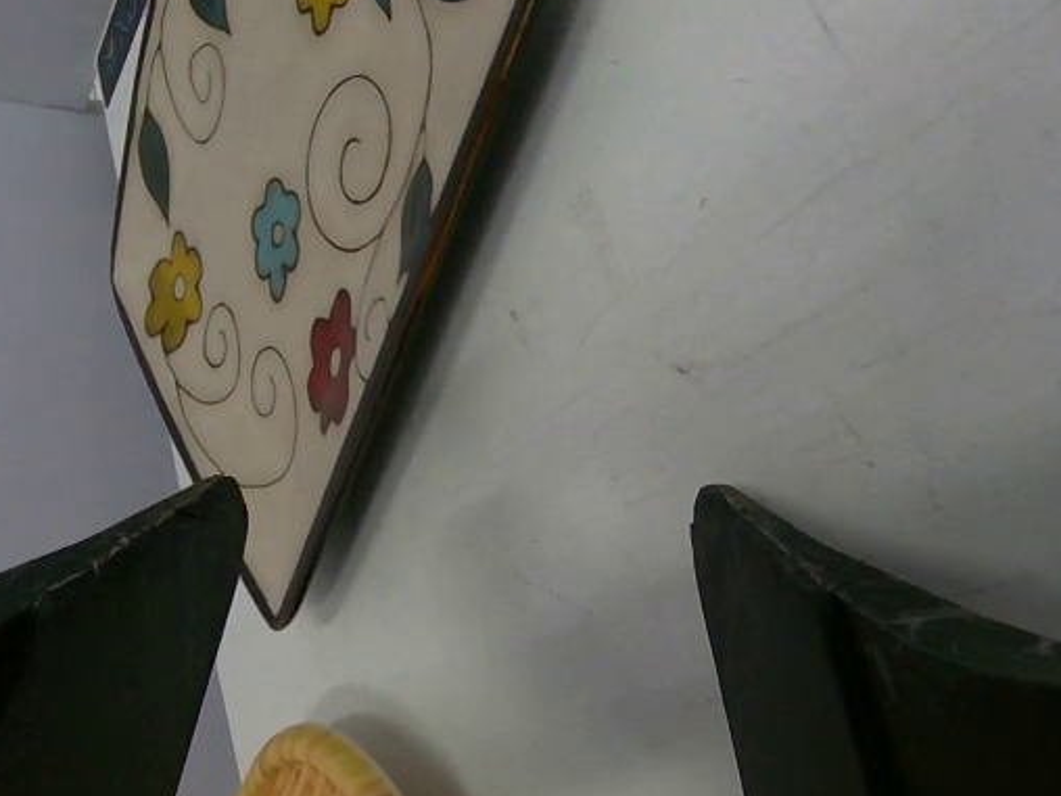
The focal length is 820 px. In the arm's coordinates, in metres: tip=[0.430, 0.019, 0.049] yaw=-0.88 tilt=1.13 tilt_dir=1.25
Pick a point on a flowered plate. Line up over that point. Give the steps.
Flowered plate: at (331, 44)
Going straight down, the gripper lands at: (601, 487)
Gap right in the picture ≈ -0.089 m
Gap up in the picture ≈ 0.119 m
Picture right, in the arm's axes = (cos(yaw), sin(yaw)) = (cos(-0.88), sin(-0.88)) = (0.637, -0.771)
Picture up, in the arm's axes = (-sin(yaw), cos(yaw)) = (0.771, 0.637)
Move = gap right · picture right + gap up · picture up = -0.089 · (0.637, -0.771) + 0.119 · (0.771, 0.637) = (0.035, 0.144) m
New position = tip + move = (0.430, 0.019) + (0.035, 0.144) = (0.465, 0.163) m
Length of the move = √(0.035² + 0.144²) = 0.148 m
Lined up already (within 0.02 m)? 0.148 ≥ 0.02, so no
